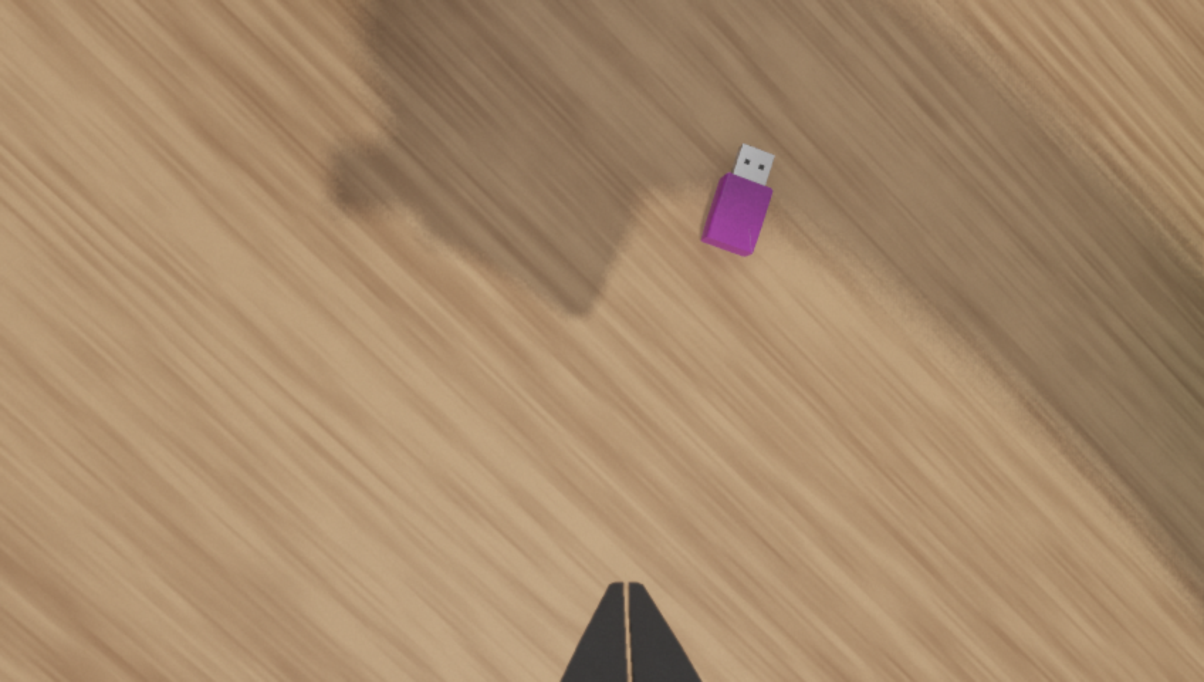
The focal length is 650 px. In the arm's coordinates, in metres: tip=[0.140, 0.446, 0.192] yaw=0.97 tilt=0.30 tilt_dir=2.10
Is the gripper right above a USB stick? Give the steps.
USB stick: at (740, 203)
Going straight down, the gripper lands at: (580, 488)
Offset right in the image ≈ 0.053 m
Offset up in the image ≈ 0.096 m
Image right, in the arm's axes = (cos(yaw), sin(yaw)) = (cos(0.97), sin(0.97)) = (0.565, 0.825)
Image up, in the arm's axes = (-sin(yaw), cos(yaw)) = (-0.825, 0.565)
Move = offset right × image right + offset up × image up = 0.053 × (0.565, 0.825) + 0.096 × (-0.825, 0.565) = (-0.049, 0.098) m
Target = tip + move = (0.140, 0.446) + (-0.049, 0.098) = (0.091, 0.544) m
Length of the move = √((-0.049)² + 0.098²) = 0.110 m
Lined up (within 0.02 m)? 0.110 ≥ 0.02, so no
